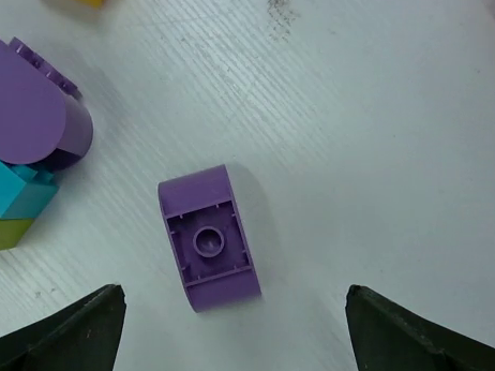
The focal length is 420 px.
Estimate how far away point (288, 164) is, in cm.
19.9
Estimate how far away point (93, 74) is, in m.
0.197
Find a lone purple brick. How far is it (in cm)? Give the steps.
Pixel: (210, 252)
Endpoints: (189, 175), (226, 303)
Apparent span = √((226 - 189)² + (303 - 175)²) = 133 px
Physical span ≈ 5.8 cm
Distance from the camera = focal length × physical span / apparent span = 420 × 5.8 / 133 = 18.3 cm
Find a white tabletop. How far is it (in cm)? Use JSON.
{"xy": [408, 141], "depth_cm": 19.7}
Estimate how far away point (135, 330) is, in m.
0.204
